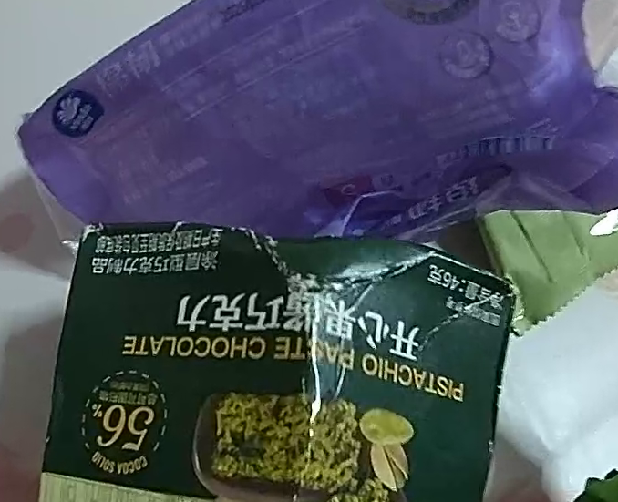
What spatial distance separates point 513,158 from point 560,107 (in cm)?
1.5

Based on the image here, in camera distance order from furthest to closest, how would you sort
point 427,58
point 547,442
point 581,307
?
point 581,307, point 547,442, point 427,58

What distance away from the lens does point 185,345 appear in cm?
8.6

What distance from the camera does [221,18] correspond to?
0.325 feet

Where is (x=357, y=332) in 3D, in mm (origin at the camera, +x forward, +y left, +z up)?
(85, -7, -12)

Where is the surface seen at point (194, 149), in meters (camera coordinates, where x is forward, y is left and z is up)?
(0.111, 0.022, 0.021)

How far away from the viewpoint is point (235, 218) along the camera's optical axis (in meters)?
0.120

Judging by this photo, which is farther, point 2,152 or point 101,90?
point 2,152

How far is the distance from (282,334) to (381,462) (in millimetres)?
25

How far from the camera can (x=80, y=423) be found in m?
0.087

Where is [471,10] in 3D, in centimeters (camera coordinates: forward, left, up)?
(9.6, -3.1, 4.6)

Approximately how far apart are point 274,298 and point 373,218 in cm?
4.2

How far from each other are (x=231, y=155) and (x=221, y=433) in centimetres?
5.7

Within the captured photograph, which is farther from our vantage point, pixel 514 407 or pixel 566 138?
pixel 514 407

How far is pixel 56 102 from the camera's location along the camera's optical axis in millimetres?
108

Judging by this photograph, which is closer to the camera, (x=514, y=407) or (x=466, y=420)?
(x=466, y=420)

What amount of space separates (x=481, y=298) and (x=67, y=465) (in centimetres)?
7.9

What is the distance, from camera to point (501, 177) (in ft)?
0.368

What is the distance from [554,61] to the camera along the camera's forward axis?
10.0cm

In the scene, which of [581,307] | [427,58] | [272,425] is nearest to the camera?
[272,425]

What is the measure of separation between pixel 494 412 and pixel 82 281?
0.261 ft

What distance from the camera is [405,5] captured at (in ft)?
0.318

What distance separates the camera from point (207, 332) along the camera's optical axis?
0.086m
